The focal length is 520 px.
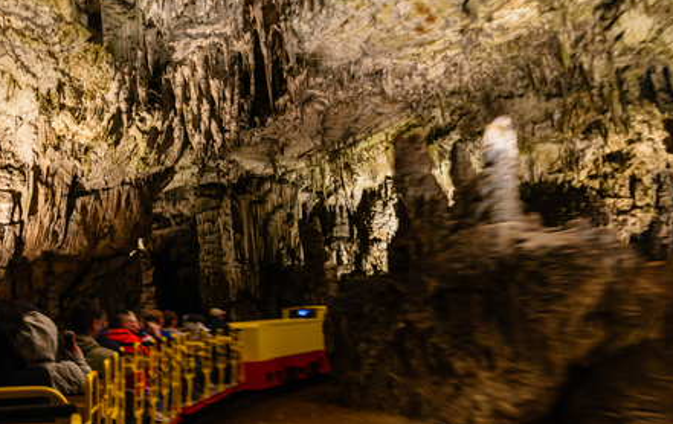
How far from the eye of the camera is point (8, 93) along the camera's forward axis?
8554 mm

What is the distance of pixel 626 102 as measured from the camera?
1417cm

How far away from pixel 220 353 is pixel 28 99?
5.69 meters

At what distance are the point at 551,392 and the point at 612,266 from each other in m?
1.30

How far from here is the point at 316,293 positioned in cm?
1679

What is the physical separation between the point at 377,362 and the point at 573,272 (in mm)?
2713

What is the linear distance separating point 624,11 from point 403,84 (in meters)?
4.73

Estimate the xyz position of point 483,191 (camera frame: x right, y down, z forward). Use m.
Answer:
(1.67, -0.22, 6.39)

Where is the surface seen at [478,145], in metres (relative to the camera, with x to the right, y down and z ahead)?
(4.04, -1.89, 16.07)

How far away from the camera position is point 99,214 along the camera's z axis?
11447 millimetres

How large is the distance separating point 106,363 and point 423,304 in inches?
163

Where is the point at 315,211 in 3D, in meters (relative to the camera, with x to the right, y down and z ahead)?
(-0.79, 0.00, 17.71)

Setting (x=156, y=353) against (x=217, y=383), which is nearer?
(x=156, y=353)

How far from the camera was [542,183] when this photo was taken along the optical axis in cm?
1623

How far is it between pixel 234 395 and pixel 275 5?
7502 millimetres

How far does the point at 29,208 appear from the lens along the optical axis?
9.23 meters

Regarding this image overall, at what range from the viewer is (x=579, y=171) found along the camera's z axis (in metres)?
15.5

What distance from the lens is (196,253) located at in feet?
63.8

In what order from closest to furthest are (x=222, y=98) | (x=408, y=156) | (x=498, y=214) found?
(x=498, y=214) < (x=408, y=156) < (x=222, y=98)

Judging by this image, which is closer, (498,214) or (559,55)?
(498,214)

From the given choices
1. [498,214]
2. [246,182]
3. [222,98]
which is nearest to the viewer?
[498,214]

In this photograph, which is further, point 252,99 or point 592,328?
point 252,99

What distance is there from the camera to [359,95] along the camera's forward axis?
13886 mm
